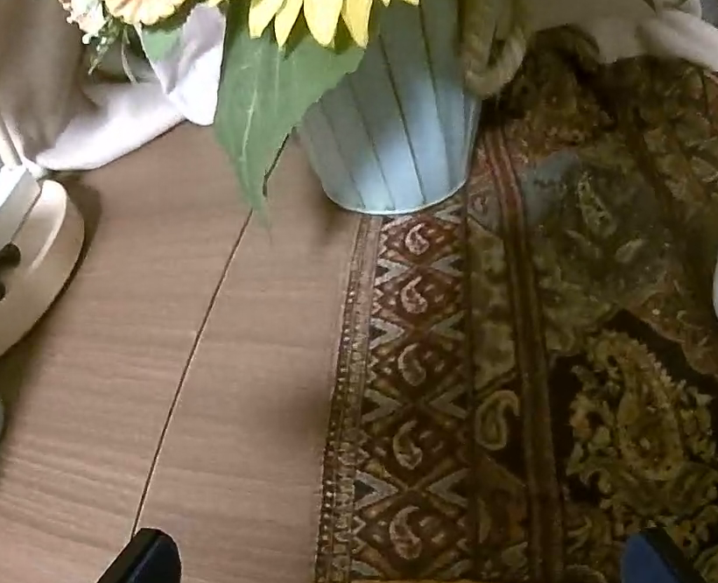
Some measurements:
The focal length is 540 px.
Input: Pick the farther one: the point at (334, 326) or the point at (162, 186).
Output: I'd go with the point at (162, 186).
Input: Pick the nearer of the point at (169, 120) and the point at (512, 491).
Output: The point at (512, 491) sits closer.
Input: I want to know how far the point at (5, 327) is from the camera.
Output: 30.0 cm, roughly.
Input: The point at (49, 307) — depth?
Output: Depth: 33.3 cm.
